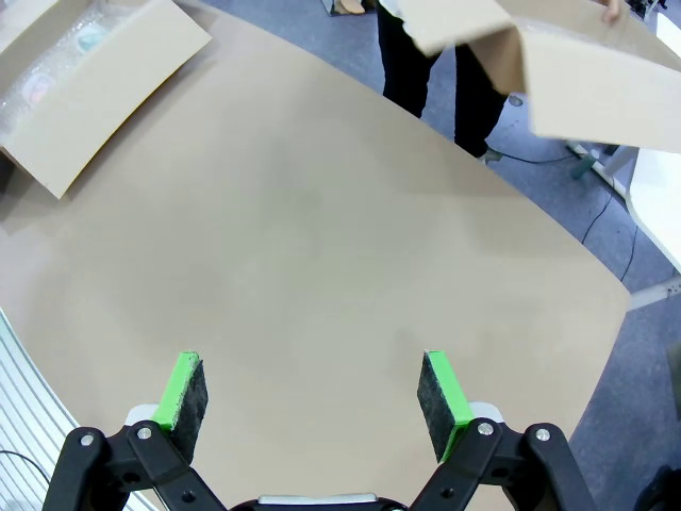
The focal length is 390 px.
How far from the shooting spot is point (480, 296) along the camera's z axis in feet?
1.427

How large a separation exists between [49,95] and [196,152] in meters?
0.231

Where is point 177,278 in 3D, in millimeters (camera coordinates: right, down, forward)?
(-189, 18, 418)

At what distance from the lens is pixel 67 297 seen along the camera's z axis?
0.402 metres

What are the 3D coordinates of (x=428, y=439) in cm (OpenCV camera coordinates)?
(9.4, 19.0, 38.0)

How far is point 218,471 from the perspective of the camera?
0.358 meters

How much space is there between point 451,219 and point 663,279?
171.2cm

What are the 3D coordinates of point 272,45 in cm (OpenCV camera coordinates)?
(-10.7, -34.2, 53.5)

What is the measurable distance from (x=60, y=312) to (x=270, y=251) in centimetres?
28.8

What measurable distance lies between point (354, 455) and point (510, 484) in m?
0.316

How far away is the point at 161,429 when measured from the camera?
9.0 centimetres

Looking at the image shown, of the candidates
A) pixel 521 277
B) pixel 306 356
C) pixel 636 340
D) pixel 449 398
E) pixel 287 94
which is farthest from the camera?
pixel 636 340

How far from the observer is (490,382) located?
40.4cm

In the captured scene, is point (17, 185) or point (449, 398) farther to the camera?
point (17, 185)

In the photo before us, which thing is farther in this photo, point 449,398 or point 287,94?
point 287,94

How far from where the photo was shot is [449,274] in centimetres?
44.1

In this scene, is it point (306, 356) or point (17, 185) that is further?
point (17, 185)

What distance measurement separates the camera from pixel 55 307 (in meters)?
0.398

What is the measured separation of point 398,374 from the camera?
403mm

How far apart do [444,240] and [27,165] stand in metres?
0.541

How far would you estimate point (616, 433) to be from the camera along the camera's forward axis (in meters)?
1.176

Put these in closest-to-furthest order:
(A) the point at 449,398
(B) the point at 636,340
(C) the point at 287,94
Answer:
(A) the point at 449,398 < (C) the point at 287,94 < (B) the point at 636,340

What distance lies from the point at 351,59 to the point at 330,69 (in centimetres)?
136.0
